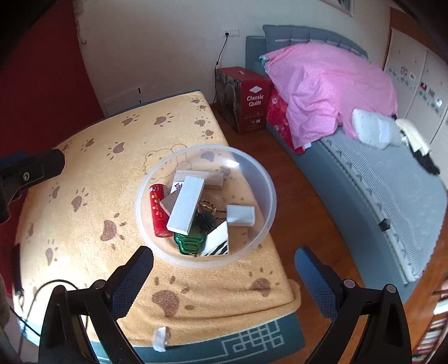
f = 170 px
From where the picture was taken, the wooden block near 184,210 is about 23.6 centimetres away.
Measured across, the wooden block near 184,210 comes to 3.2 centimetres.
